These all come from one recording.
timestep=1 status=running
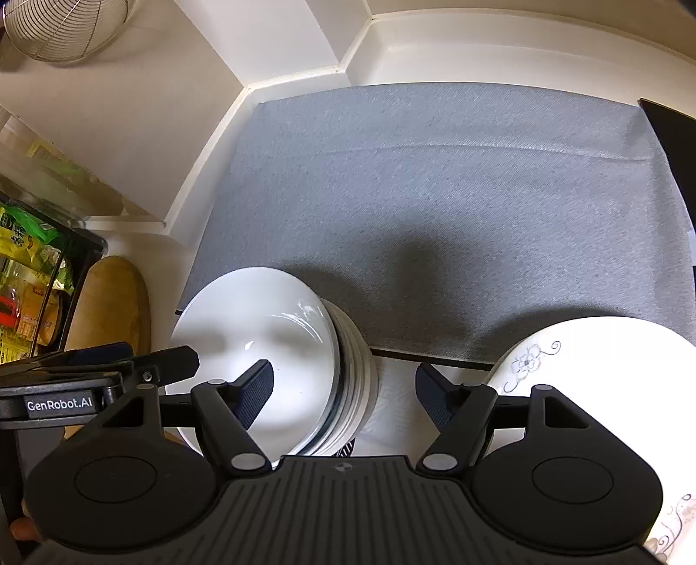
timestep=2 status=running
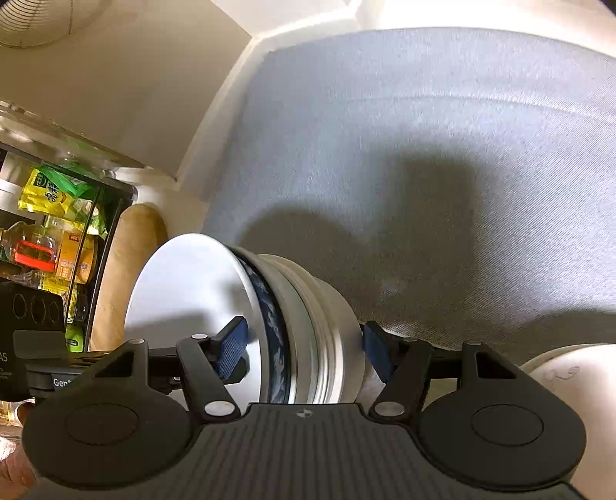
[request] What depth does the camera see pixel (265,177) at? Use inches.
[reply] 11.6 inches
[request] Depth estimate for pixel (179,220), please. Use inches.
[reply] 14.8 inches
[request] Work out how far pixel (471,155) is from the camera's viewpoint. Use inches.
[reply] 7.6 inches
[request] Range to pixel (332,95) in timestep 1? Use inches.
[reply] 13.8 inches
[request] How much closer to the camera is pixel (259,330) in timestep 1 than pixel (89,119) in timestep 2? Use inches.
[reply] 1.2 inches
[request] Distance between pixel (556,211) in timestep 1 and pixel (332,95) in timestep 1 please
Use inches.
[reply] 11.3 inches
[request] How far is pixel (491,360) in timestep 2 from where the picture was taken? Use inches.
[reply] 2.9 inches
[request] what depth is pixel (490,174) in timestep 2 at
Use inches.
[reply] 7.2 inches
